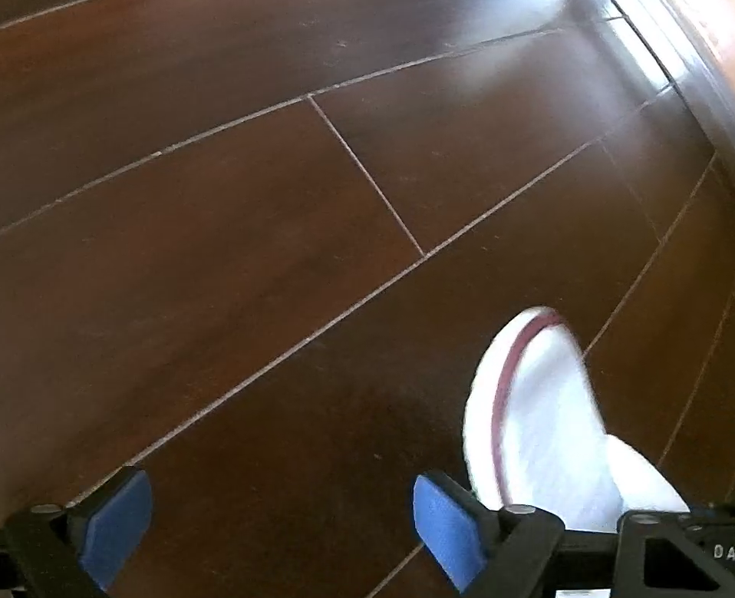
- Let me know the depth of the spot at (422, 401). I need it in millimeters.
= 300
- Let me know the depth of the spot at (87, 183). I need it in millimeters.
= 240
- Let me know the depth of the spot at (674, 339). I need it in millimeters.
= 473
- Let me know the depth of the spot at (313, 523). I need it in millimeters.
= 248
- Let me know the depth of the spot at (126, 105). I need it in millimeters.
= 263
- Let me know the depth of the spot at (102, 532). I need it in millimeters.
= 99
